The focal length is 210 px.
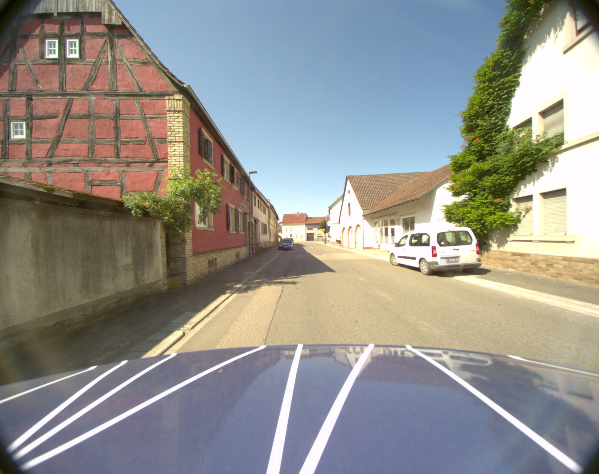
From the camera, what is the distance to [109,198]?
662cm

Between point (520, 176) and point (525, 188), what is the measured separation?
0.47m

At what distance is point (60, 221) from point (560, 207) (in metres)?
12.1

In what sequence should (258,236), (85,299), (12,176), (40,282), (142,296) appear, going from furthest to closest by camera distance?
(258,236) > (12,176) > (142,296) > (85,299) > (40,282)

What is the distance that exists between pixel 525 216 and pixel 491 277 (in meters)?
2.52

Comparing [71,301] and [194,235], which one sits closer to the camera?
[71,301]

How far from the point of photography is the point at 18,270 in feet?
9.16

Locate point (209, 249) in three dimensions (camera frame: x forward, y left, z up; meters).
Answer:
(8.87, 3.85, -0.41)

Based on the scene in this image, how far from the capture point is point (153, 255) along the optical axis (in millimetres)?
5450

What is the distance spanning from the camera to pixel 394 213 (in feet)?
61.6

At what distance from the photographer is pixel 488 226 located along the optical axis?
27.3ft

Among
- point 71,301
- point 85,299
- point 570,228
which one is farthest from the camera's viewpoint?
point 570,228

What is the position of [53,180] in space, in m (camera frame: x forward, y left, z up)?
(6.55, 7.71, 1.82)

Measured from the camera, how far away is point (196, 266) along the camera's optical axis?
7506mm

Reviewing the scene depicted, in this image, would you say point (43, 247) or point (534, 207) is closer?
point (43, 247)

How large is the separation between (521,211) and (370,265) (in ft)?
20.4

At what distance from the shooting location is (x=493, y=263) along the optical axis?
29.0 feet

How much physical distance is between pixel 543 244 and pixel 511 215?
1.51m

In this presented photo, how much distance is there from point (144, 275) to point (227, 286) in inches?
104

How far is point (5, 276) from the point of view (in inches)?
105

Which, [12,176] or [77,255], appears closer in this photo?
[77,255]

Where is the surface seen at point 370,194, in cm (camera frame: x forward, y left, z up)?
(2575, -851, 549)

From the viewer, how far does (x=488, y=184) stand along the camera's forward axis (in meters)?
8.37
